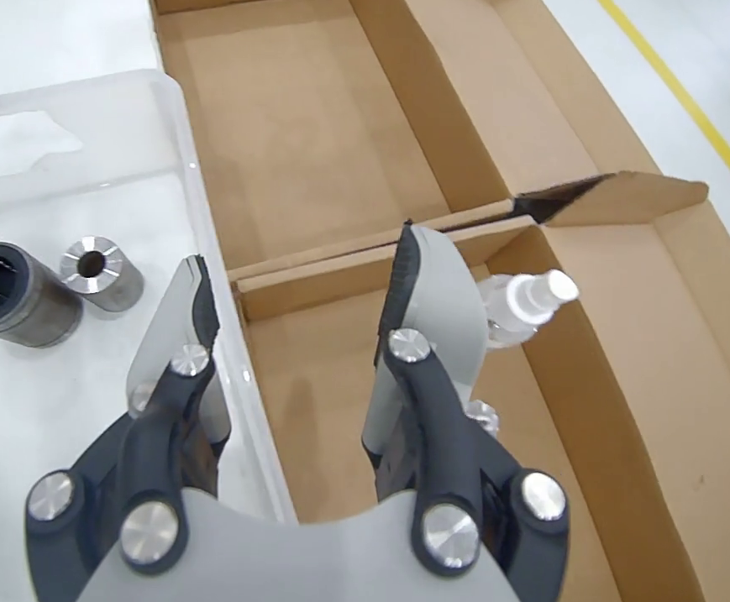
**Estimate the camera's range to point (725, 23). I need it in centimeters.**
176.8 cm

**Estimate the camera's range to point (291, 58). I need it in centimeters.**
36.2 cm

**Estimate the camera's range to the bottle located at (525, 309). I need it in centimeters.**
20.8 cm

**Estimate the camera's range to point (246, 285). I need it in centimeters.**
23.2 cm

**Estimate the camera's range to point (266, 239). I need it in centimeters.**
31.0 cm

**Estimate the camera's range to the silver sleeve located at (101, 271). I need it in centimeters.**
24.5 cm

